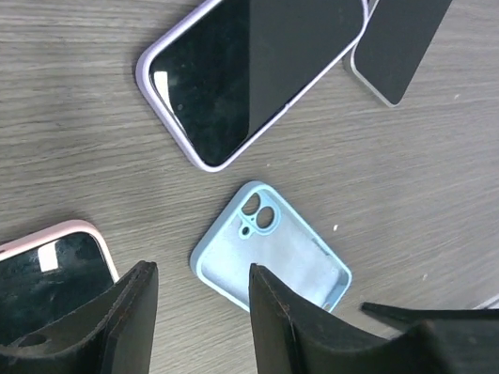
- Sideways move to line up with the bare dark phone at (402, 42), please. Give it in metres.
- 0.145 metres right
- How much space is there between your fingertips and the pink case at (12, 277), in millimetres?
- Approximately 93 millimetres
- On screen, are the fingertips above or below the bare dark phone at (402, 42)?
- Below
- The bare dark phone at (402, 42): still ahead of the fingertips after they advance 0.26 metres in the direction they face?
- No
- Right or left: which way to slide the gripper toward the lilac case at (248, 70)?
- Right
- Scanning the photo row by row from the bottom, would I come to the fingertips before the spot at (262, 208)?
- Yes
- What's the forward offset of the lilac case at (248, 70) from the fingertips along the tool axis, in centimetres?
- Approximately 11.4 centimetres
